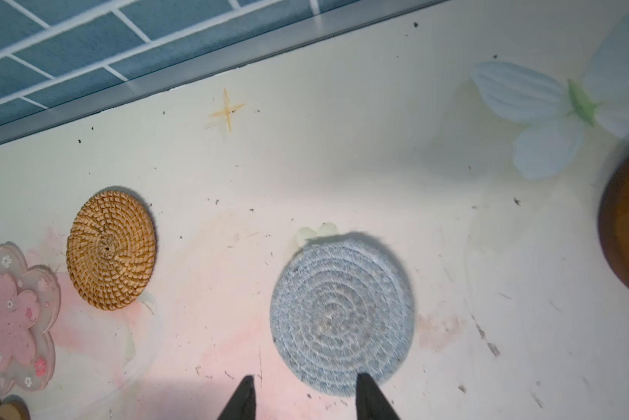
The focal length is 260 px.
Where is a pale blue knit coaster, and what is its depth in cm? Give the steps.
Pixel: (341, 298)
Endpoints: (271, 329), (413, 306)
Apparent size = √((413 − 271)² + (329 − 306)²) = 144 px
Real size ≈ 10.9 cm
Distance = focal length × real size / apparent size = 260 × 10.9 / 144 = 19.7 cm
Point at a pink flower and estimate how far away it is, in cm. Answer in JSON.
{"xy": [5, 318], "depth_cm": 29.2}
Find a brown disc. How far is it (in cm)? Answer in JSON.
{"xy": [112, 241], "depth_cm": 25.1}
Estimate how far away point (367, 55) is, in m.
0.200
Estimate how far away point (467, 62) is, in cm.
18.2
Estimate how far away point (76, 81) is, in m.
0.282
